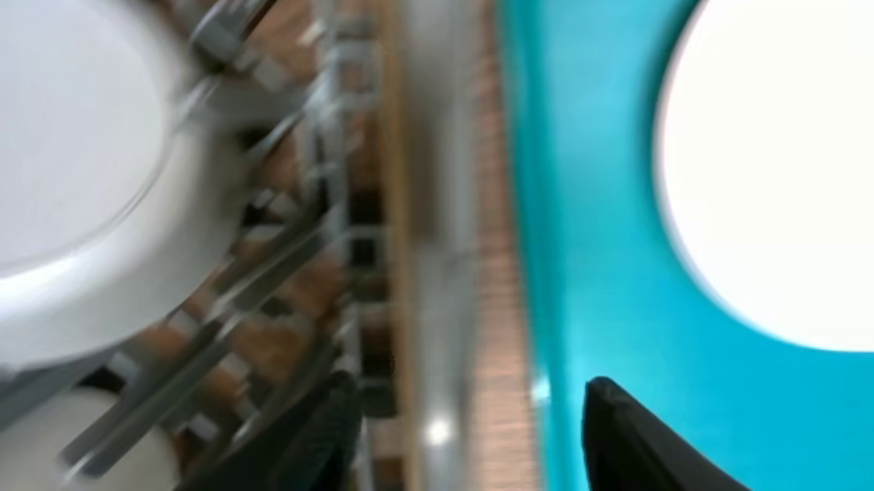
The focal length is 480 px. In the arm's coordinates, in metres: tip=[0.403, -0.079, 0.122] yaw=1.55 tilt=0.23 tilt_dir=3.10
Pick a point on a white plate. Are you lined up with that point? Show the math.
White plate: at (801, 146)
Where the gripper would land: (470, 241)
Gap right in the image ≈ 0.136 m
Gap up in the image ≈ 0.044 m
Image right, in the arm's axes = (cos(yaw), sin(yaw)) = (cos(1.55), sin(1.55)) = (0.021, 1.000)
Image up, in the arm's axes = (-sin(yaw), cos(yaw)) = (-1.000, 0.021)
Move = gap right × image right + gap up × image up = 0.136 × (0.021, 1.000) + 0.044 × (-1.000, 0.021) = (-0.041, 0.137) m
Goal = tip + move = (0.403, -0.079) + (-0.041, 0.137) = (0.362, 0.058) m
Distance to move = √((-0.041)² + 0.137²) = 0.143 m
Lined up (within 0.02 m)? 0.143 ≥ 0.02, so no
